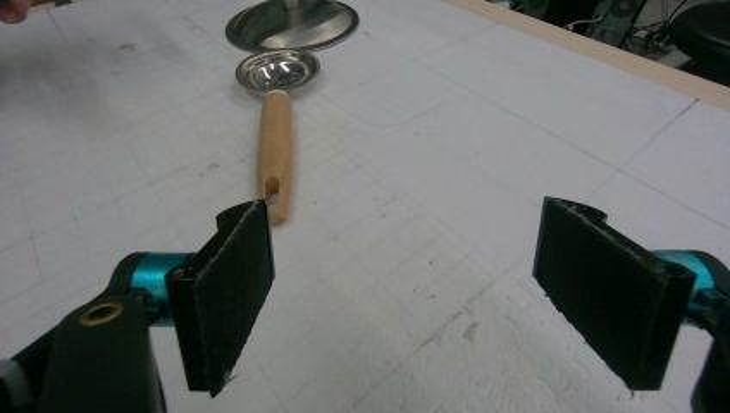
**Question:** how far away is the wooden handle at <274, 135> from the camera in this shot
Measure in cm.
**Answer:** Approximately 25.8 cm.

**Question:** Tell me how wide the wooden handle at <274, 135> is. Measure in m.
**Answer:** Best guess: 0.021 m.

